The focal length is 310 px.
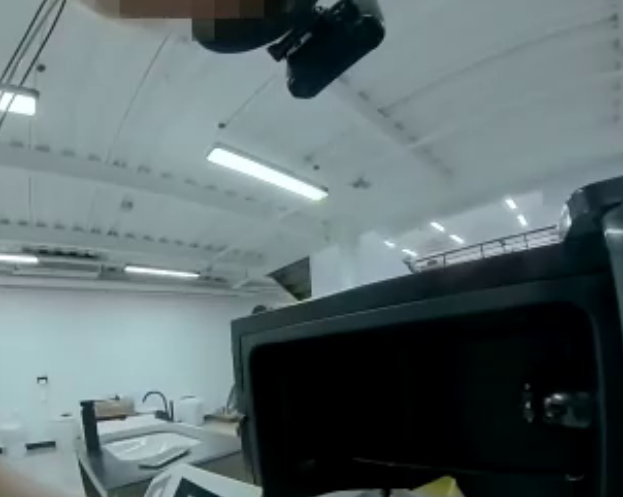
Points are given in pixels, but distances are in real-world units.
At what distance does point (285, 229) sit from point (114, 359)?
3.51m

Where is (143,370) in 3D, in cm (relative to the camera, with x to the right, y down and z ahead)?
(-292.1, 186.9, 488.5)

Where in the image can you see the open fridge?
(434, 374)

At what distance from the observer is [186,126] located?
8.598 feet

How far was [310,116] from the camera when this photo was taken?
101.80 inches

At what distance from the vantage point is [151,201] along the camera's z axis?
3.66m

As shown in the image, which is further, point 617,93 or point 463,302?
point 617,93

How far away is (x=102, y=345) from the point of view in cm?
466.5

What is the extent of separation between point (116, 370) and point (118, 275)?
152.5 centimetres

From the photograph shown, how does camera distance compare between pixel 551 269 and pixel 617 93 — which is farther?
pixel 617 93

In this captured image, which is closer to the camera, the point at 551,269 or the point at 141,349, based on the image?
the point at 551,269

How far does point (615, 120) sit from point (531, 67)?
4.030ft

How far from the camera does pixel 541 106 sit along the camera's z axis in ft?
7.20

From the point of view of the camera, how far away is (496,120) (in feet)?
8.10

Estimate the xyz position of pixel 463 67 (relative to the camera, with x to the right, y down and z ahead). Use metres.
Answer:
(0.990, -1.364, 2.012)

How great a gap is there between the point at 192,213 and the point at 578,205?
4.27m

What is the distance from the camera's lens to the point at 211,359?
219.50 inches

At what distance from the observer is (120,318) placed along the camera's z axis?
16.320 ft
